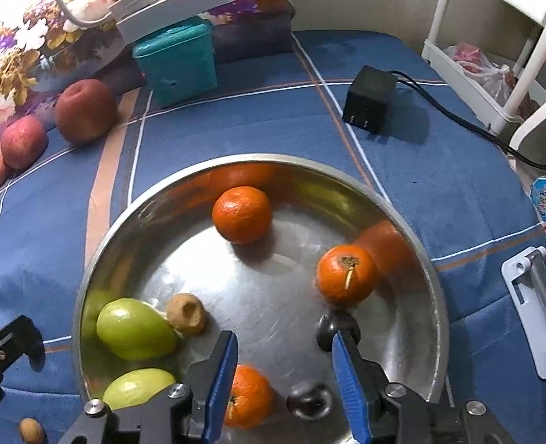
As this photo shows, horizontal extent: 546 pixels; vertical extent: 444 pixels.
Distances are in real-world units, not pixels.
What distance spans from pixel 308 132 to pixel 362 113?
5.3 cm

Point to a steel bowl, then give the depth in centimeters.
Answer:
(421, 250), 15.3 centimeters

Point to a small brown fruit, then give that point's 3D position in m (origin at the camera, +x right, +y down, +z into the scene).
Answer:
(186, 314), at (-0.052, 0.054, 0.155)

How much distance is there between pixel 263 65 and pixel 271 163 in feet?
0.673

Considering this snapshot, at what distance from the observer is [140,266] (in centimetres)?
18.5

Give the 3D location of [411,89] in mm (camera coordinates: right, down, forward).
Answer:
(165, -171, 289)

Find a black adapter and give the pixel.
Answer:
(367, 98)

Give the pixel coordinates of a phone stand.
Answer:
(530, 315)

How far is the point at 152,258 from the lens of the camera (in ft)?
0.625

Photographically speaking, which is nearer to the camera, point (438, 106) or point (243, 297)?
point (243, 297)

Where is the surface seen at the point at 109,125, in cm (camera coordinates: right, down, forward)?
(-18.6, -11.8, 27.1)

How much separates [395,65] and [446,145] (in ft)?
0.536

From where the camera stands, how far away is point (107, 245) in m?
0.169

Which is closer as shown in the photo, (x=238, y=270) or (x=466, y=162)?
(x=238, y=270)

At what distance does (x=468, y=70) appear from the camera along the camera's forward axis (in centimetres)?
30.1

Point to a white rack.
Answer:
(526, 43)

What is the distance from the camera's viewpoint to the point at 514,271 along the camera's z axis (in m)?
0.167

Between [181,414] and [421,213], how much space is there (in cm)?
21.1

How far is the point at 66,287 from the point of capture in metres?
0.183

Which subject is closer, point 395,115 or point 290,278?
point 290,278

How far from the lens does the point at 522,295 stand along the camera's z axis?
160mm

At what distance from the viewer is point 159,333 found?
146 millimetres
